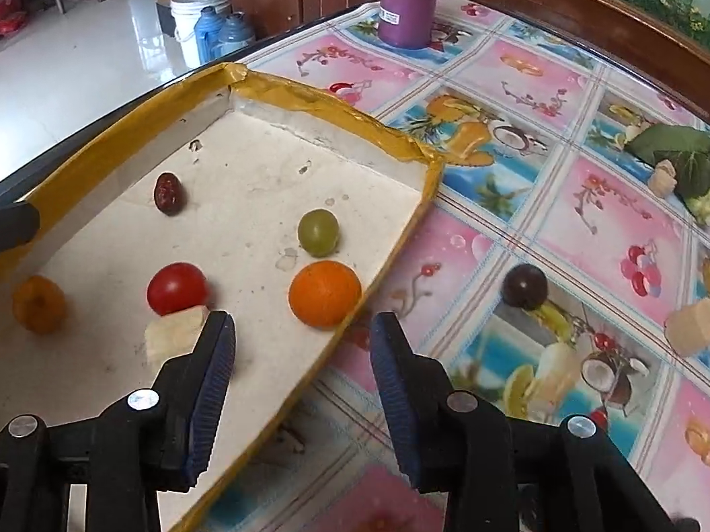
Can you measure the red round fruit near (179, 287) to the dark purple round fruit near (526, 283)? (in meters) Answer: About 0.182 m, straight-line.
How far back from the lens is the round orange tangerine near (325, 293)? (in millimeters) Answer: Looks like 186 mm.
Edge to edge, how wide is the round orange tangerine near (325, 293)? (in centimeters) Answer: About 3.1 cm, judging by the image.
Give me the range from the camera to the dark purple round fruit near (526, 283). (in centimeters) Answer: Around 19.6 cm.
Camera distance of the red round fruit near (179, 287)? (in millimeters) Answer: The red round fruit near (179, 287) sits about 196 mm away.
